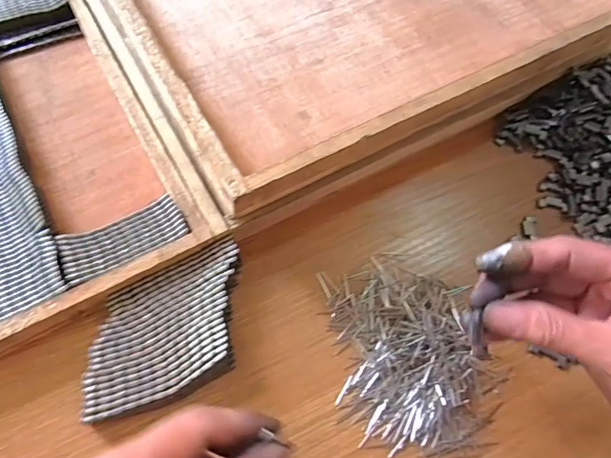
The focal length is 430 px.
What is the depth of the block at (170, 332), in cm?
27.0
